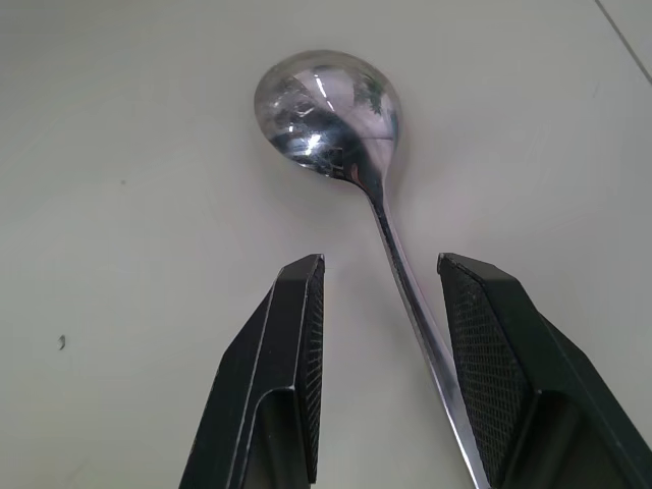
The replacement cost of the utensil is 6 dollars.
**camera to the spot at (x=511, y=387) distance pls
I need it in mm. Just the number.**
62

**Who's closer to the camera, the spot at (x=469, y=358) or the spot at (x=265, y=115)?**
spot at (x=469, y=358)

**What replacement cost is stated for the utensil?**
6 dollars

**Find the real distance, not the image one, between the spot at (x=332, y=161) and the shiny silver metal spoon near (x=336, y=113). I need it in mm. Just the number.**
15

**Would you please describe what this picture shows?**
The picture shows a shiny metal spoon lying on a pale surface, with the two dark jaws of a gripper extending into view from the bottom.

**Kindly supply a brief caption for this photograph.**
Shiny spoon between gripper jaws

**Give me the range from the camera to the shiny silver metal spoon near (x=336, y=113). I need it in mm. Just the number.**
122

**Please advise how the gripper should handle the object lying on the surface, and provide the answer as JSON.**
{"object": "metal spoon", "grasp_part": "handle", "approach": "align the jaws on either side of the handle", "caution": "grip firmly but gently, as polished metal may slip"}

